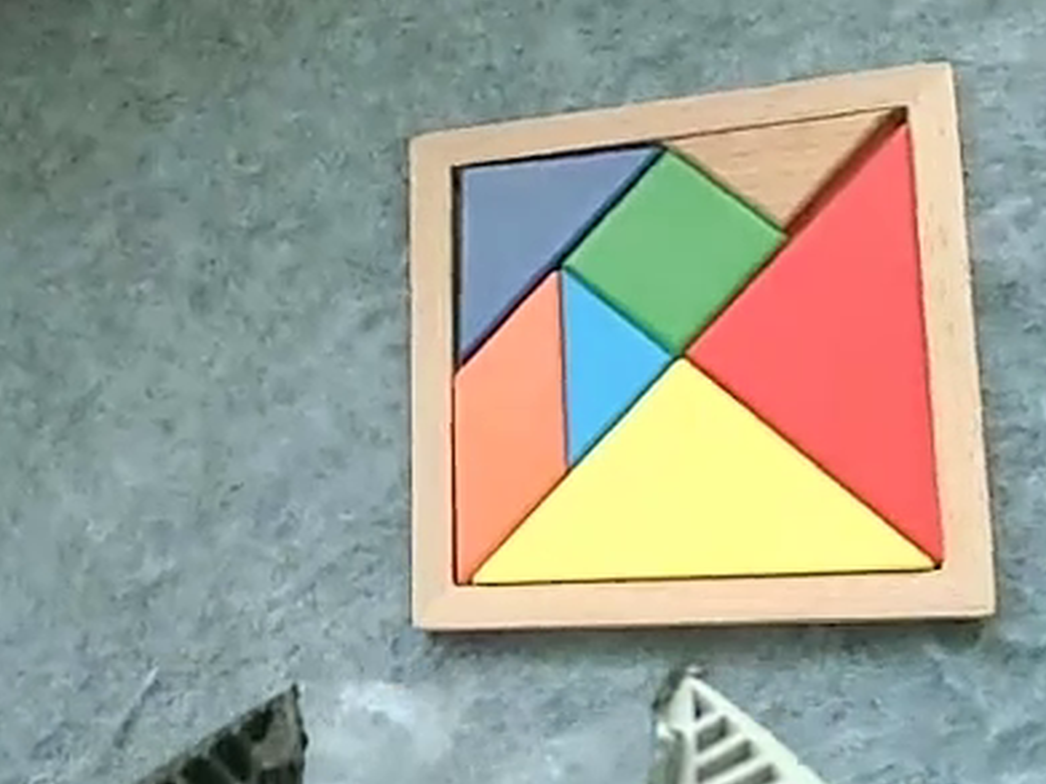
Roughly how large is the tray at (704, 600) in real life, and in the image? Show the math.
Physical span ≈ 11.9 cm
Opposite edges: (409, 355), (974, 341)
Apparent span = sqrt((974 - 409)^2 + (355 - 341)^2) = 565 px
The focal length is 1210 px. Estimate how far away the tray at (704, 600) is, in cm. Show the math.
Distance from the camera = focal length * physical span / apparent span = 1210 * 11.9 / 565 = 25.5 cm
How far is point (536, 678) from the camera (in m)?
0.273
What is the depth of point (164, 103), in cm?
32.6
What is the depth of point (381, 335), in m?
0.297
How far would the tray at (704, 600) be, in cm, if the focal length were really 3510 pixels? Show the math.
Distance from the camera = focal length * physical span / apparent span = 3510 * 11.9 / 565 = 73.9 cm
